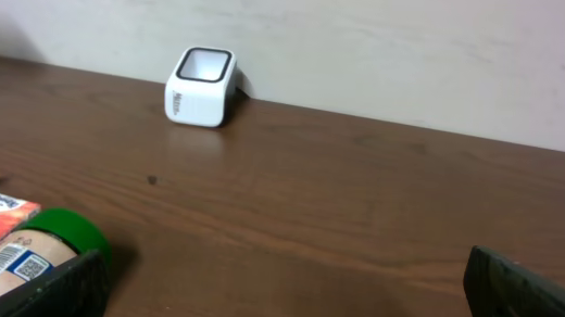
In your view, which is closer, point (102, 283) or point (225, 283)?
point (102, 283)

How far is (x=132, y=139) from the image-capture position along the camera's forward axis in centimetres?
47.2

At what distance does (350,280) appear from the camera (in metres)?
0.30

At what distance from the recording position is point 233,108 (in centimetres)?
58.5

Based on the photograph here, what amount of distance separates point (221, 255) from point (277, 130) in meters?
0.25

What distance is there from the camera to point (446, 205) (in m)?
0.41

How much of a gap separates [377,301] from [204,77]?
376mm

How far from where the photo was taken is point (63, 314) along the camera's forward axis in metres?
0.08

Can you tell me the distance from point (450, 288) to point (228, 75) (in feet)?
1.26

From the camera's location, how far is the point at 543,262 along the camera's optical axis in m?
0.34

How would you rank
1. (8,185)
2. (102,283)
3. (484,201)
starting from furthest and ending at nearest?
(484,201)
(8,185)
(102,283)

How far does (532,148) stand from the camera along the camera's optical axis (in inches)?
21.63

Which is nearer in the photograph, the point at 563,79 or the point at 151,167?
the point at 151,167

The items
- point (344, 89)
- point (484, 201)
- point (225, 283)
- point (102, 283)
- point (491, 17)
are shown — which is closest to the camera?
point (102, 283)

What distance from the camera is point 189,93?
490 millimetres

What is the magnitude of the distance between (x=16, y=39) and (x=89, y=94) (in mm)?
250

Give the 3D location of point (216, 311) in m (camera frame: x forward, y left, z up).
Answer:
(0.268, 0.050, -0.115)

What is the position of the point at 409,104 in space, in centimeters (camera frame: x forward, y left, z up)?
(56.6, -20.4, 8.7)

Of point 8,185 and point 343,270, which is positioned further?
point 8,185

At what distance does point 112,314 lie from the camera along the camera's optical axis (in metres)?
0.26

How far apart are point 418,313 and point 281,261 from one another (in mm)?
119

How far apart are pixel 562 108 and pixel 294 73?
40.6 cm

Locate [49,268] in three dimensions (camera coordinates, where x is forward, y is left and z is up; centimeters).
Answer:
(21.8, 14.4, -6.8)
